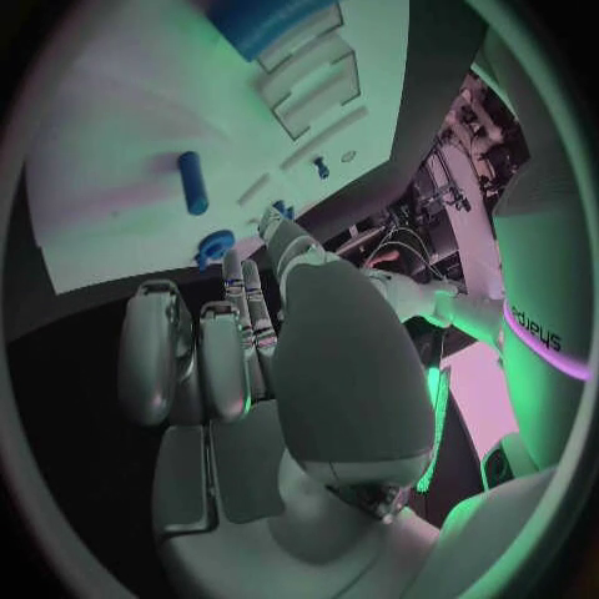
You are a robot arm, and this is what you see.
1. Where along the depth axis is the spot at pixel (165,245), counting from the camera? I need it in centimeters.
About 17.1 centimeters.
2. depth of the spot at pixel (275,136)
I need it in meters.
About 0.127 meters.
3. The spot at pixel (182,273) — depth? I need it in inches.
About 11.4 inches.
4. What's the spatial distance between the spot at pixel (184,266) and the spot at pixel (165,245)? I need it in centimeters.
About 8.9 centimeters.
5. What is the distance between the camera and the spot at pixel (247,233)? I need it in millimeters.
About 286 millimeters.
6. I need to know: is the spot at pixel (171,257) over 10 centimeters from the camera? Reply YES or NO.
YES.
